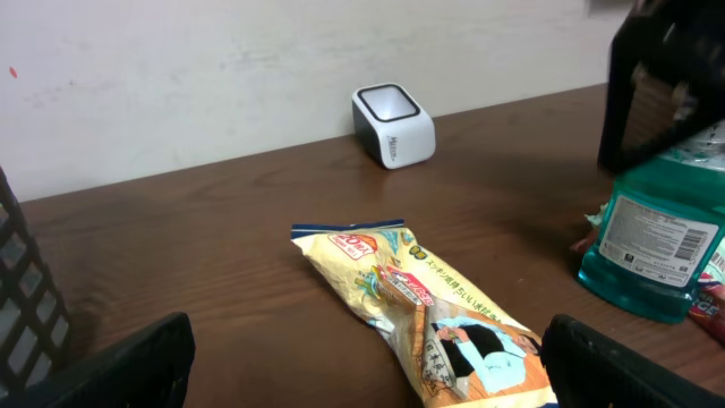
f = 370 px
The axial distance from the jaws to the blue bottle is 14.8 cm.
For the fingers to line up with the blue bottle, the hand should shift 20.4 cm to the right.
